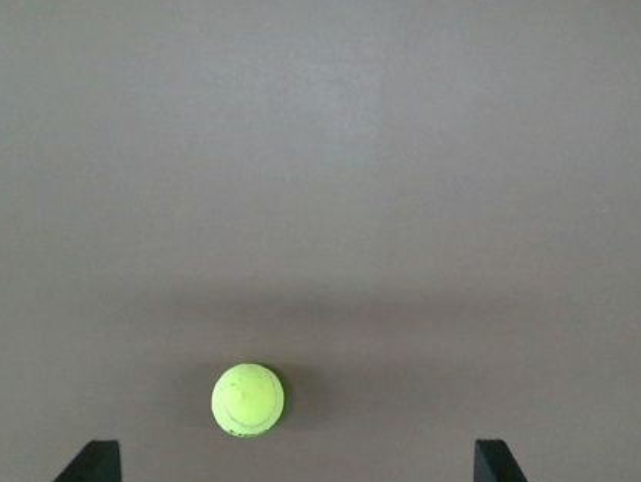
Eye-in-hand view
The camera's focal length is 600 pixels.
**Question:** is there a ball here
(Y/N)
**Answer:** Y

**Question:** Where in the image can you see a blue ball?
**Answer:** I'd need a view that shows the blue ball, and this one doesn't.

